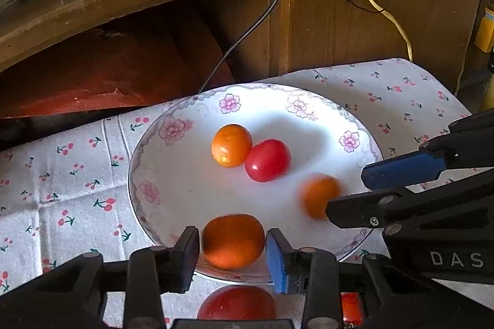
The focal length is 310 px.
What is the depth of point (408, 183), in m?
0.157
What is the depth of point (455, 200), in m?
0.088
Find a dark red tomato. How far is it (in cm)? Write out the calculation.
Location: (267, 161)
Edges: (246, 172), (288, 149)
Size in pixels = √((288 - 246)² + (172 - 149)²) = 48 px
Physical size ≈ 3.4 cm
Depth = focal length × physical size / size in pixels = 310 × 3.4 / 48 = 22.0 cm
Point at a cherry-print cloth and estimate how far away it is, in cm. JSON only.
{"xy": [47, 201], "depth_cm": 22.6}
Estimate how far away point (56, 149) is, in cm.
26.3
